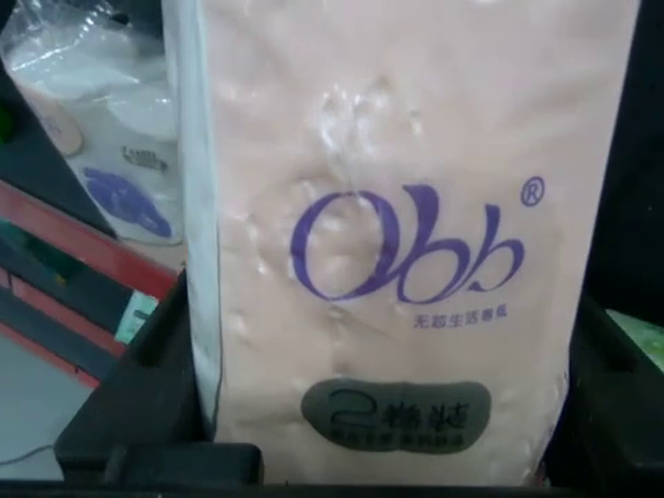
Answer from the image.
How much farther than the point at 248,412 is the point at 36,399 from the camera? 118.9 centimeters
Can you tell how far the point at 71,389 is from the camera? 127.3 centimeters
What's the as-the-crow-flies distance from the point at 67,224 to the point at 270,393? 47.3 centimeters
What's the range from the camera to the point at 67,224? 46.5 centimeters
Any idea how far the point at 248,412 is from the point at 71,389? 144.4 centimeters
Which is nearer to the camera, would you say: the point at 270,393 or the point at 85,132? the point at 270,393
Please tell me the depth of the point at 8,465 as seen from the camera. 120.2 centimeters
